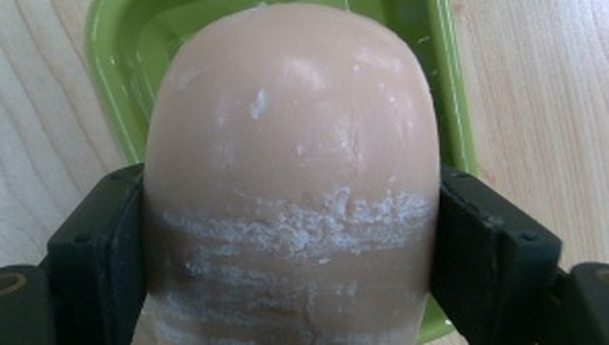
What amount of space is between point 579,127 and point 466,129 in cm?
8.3

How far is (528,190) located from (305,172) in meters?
0.148

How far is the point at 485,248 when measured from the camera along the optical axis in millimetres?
77

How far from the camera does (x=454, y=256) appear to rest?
8.6 cm

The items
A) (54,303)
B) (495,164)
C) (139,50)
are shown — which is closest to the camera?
(54,303)

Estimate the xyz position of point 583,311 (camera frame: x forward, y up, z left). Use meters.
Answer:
(0.066, -0.020, -0.039)

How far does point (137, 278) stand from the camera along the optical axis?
3.15 inches

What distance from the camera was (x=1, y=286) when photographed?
6.1cm

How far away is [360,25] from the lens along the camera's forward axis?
7.9 centimetres

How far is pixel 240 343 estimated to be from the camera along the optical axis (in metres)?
0.080

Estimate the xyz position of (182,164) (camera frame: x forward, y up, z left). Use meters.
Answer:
(0.075, 0.001, 0.021)

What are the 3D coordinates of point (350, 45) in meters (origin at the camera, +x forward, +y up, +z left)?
(0.075, 0.021, -0.007)

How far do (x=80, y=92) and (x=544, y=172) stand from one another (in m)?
0.177

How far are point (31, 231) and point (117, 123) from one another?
0.065 meters

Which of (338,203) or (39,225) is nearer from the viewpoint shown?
(338,203)

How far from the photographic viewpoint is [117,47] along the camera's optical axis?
10.0 cm

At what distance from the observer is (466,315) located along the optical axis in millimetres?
83

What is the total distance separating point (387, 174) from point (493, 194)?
25 millimetres

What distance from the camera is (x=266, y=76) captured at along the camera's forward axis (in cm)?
7.1

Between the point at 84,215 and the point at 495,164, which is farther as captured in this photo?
the point at 495,164

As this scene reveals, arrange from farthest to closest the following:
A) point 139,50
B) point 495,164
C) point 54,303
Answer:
point 495,164 → point 139,50 → point 54,303

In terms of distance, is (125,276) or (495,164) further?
(495,164)

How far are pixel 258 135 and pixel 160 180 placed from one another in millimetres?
21
